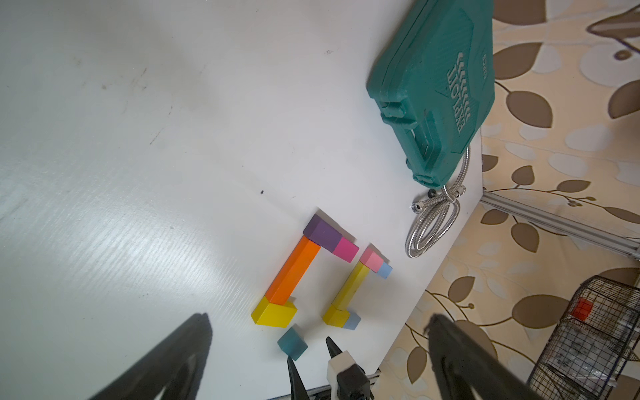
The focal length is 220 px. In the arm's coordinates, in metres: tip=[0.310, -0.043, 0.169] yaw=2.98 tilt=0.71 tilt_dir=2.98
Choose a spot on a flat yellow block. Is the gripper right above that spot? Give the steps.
Flat yellow block: pixel (273, 313)
Where the gripper would land: (206, 196)
Error right in the image ≈ 0.043 m
Error up in the image ≈ -0.169 m
Image right, in the arm's axes = (cos(yaw), sin(yaw)) = (cos(2.98), sin(2.98)) = (-0.987, 0.161)
Image up, in the arm's axes = (-sin(yaw), cos(yaw)) = (-0.161, -0.987)
Move = error right · image right + error up · image up = 0.043 · (-0.987, 0.161) + (-0.169) · (-0.161, -0.987) = (-0.015, 0.174) m
Goal = tip + move = (0.310, -0.043) + (-0.015, 0.174) = (0.295, 0.131) m
Length of the move = √((-0.015)² + 0.174²) = 0.175 m
Lined up (within 0.02 m)? 0.175 ≥ 0.02, so no
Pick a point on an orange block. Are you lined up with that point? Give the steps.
Orange block: pixel (294, 273)
Where the gripper would land: (206, 196)
Error right in the image ≈ 0.077 m
Error up in the image ≈ -0.124 m
Image right, in the arm's axes = (cos(yaw), sin(yaw)) = (cos(2.98), sin(2.98)) = (-0.987, 0.161)
Image up, in the arm's axes = (-sin(yaw), cos(yaw)) = (-0.161, -0.987)
Move = error right · image right + error up · image up = 0.077 · (-0.987, 0.161) + (-0.124) · (-0.161, -0.987) = (-0.056, 0.135) m
Goal = tip + move = (0.310, -0.043) + (-0.056, 0.135) = (0.254, 0.092) m
Length of the move = √((-0.056)² + 0.135²) = 0.146 m
Lined up (within 0.02 m)? 0.146 ≥ 0.02, so no
